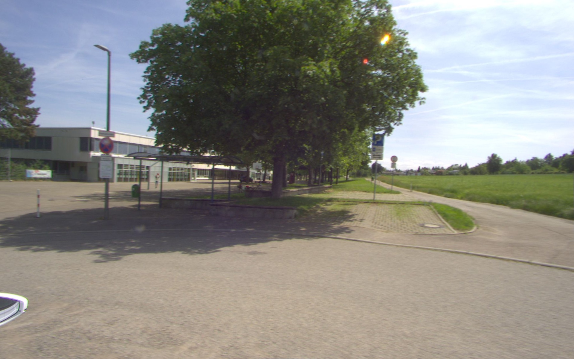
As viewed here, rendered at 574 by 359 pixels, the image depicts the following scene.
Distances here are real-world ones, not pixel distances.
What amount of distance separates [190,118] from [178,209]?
16.1 feet

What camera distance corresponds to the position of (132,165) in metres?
46.6

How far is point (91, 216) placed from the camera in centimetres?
1148

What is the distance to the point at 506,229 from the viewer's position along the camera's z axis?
9.49 metres

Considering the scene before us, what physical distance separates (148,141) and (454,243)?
2258 inches

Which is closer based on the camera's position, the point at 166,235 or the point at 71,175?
the point at 166,235

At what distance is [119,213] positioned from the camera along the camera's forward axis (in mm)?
12496

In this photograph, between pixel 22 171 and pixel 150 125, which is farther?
pixel 22 171

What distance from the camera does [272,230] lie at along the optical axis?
8721 millimetres

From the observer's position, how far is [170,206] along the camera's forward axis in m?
15.6

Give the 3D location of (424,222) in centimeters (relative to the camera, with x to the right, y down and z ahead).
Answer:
(484, 128, 1033)

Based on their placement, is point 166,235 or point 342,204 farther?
point 342,204

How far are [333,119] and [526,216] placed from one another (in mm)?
8713

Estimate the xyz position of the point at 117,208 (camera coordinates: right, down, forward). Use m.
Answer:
(-8.25, 1.11, 14.26)

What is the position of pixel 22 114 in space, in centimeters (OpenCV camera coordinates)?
(-3355, -860, 3717)

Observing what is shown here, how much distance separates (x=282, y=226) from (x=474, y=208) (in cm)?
1112

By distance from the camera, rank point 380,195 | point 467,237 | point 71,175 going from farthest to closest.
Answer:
point 71,175, point 380,195, point 467,237

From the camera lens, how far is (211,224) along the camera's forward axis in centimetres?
996

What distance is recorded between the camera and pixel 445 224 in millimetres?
9771

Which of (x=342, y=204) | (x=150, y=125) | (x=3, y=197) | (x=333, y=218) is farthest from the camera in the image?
(x=3, y=197)

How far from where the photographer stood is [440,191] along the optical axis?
27.7 m

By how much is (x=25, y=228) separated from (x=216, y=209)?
6.01 meters

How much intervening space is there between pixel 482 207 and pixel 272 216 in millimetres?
11551
